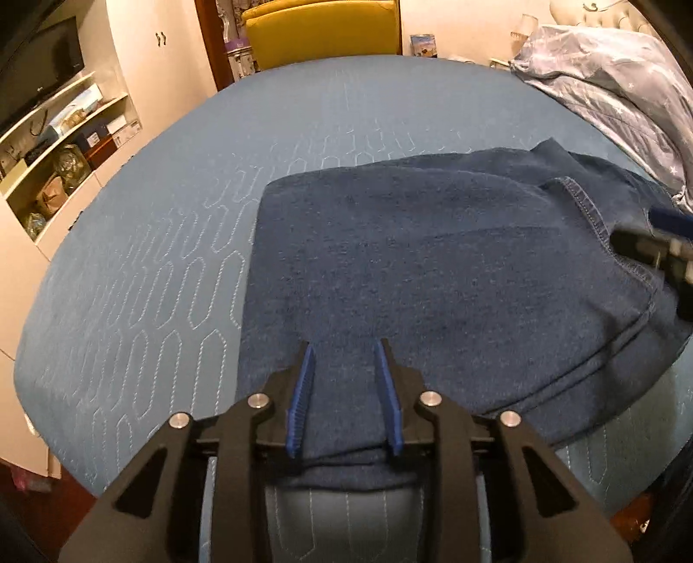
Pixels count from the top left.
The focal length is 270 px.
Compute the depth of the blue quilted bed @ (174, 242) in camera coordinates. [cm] 20.4 cm, roughly.
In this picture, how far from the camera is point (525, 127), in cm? Estimated at 32.5 cm.
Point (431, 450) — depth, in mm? Approximately 61 mm.
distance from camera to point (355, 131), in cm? Approximately 30.1 cm.
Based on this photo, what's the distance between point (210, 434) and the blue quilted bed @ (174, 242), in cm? 20.0 cm or so.
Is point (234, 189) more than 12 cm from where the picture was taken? yes
